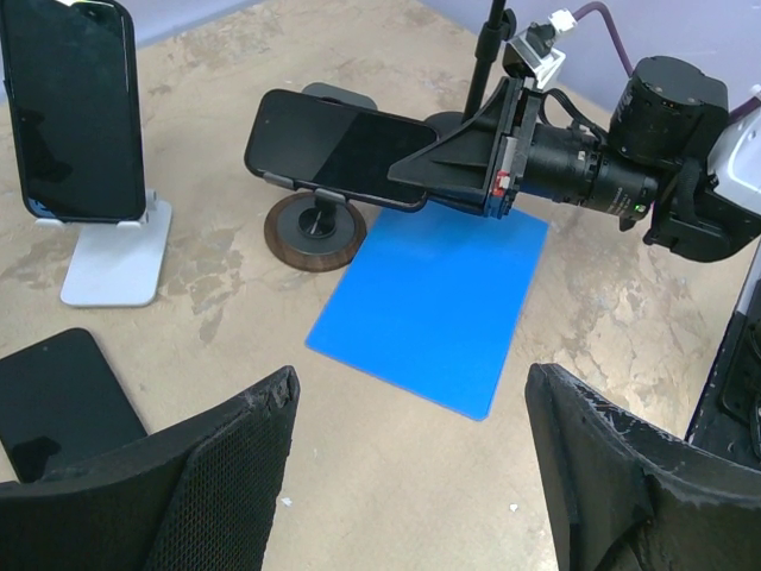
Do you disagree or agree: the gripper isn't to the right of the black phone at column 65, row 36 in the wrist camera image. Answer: disagree
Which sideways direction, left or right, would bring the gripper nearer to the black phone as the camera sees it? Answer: left
